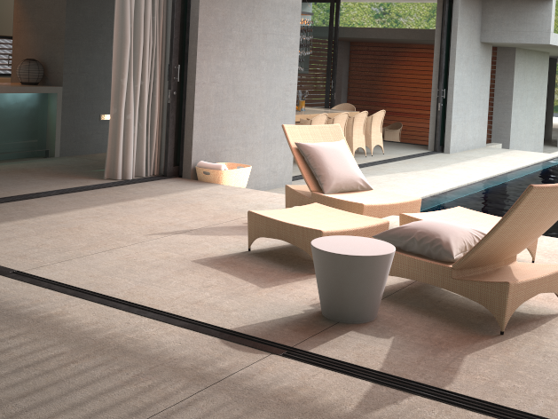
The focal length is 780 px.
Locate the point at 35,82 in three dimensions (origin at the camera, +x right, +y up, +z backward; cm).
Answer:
(-311, 162, -994)

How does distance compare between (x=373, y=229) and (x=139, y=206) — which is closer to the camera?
(x=373, y=229)

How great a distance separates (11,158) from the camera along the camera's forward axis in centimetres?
972

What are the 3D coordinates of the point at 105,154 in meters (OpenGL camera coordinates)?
(-2.32, 0.73, -10.55)

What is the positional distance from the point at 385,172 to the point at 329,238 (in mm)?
8187

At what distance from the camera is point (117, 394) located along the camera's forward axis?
3330 millimetres

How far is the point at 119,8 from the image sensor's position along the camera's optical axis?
8249mm

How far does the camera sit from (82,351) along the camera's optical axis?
376cm

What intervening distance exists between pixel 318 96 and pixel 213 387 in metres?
15.2

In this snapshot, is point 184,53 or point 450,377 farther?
point 184,53

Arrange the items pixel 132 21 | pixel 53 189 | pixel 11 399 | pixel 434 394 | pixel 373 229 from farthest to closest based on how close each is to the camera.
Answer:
1. pixel 132 21
2. pixel 53 189
3. pixel 373 229
4. pixel 434 394
5. pixel 11 399

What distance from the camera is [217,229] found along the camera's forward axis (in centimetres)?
651

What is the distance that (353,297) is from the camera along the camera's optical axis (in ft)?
14.2

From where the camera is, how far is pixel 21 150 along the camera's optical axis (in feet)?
32.2

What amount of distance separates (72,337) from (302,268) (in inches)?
75.8

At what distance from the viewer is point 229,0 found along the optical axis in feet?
29.7

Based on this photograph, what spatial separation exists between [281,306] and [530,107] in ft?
57.6

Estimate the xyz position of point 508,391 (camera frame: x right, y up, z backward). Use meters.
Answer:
(1.02, -0.79, -3.59)

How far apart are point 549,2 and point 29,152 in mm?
11068

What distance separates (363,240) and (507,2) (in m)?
13.2

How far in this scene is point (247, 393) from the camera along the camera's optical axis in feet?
11.1

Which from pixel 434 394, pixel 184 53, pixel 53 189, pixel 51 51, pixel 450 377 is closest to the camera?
pixel 434 394

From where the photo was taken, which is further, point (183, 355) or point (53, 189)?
point (53, 189)
